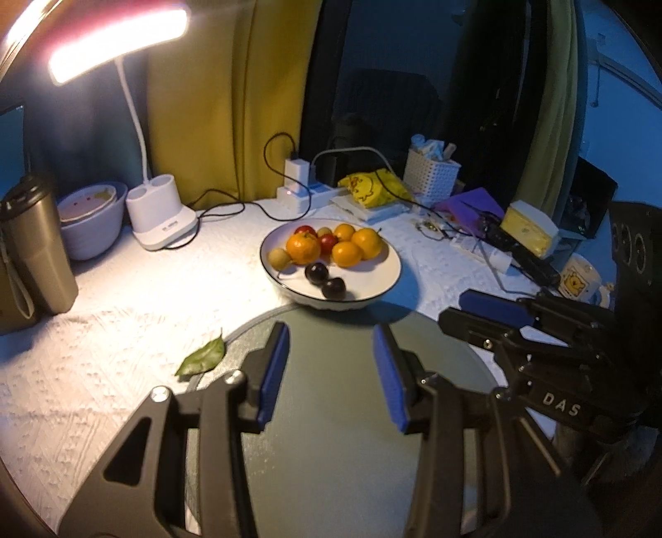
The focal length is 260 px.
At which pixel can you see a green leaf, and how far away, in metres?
[203, 358], 0.204 metres

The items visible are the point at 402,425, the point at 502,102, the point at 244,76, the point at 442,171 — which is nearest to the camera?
the point at 402,425

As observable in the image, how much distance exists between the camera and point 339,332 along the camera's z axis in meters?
0.26

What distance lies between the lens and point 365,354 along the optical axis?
0.784ft

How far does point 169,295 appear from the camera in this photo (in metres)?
0.26

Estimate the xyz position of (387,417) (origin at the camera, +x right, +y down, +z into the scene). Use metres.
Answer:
(0.050, 0.130, 0.188)

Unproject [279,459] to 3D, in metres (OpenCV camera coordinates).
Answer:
(-0.038, 0.146, 0.149)

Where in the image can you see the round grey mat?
(331, 435)

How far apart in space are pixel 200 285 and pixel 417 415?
0.926ft

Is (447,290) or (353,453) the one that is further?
(447,290)

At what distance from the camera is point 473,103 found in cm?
75.6

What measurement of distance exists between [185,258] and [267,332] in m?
0.17

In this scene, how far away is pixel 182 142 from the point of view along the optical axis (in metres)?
0.32

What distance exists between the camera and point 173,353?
0.659 feet

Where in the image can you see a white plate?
(385, 282)

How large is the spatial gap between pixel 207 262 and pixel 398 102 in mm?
639

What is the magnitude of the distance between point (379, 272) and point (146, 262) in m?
0.33

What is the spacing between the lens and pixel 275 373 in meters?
0.09

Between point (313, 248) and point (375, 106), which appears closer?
point (313, 248)

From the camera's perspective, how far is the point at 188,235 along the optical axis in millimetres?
351
